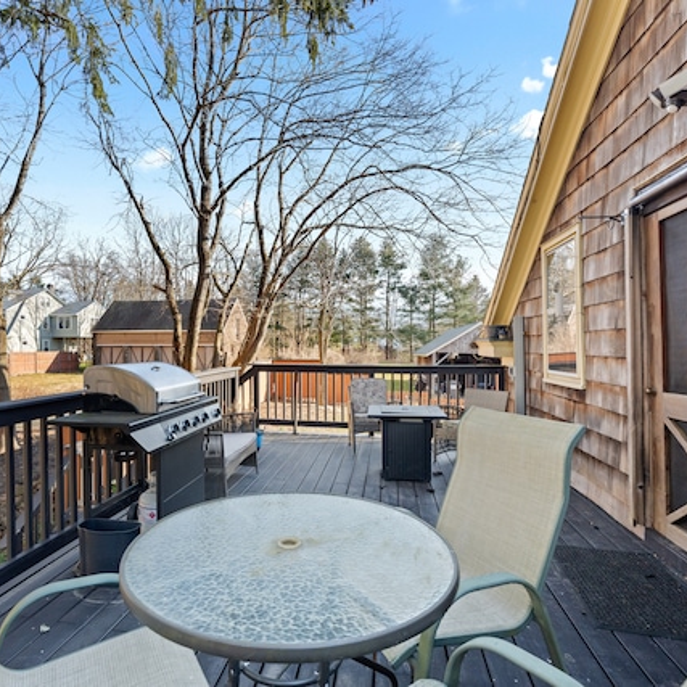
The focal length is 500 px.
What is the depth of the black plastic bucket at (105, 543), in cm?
262.5
